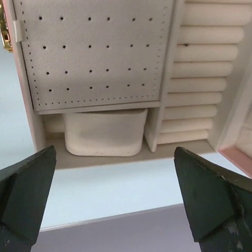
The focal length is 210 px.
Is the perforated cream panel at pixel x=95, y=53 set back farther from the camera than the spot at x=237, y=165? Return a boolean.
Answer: false
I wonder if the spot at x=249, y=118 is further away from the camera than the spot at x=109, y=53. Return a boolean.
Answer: true
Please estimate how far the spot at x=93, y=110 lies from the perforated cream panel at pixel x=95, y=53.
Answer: 42 mm
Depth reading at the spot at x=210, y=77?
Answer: 178 mm
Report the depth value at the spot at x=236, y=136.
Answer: 202 mm
